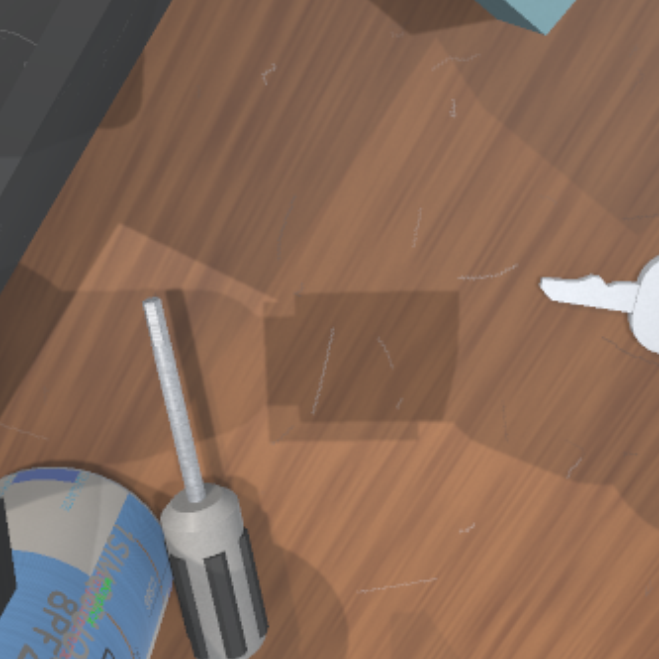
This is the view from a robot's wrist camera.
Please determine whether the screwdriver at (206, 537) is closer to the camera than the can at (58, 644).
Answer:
No.
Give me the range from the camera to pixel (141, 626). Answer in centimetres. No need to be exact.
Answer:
Approx. 20 cm.
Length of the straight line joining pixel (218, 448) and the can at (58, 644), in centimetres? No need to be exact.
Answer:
Approx. 6 cm.
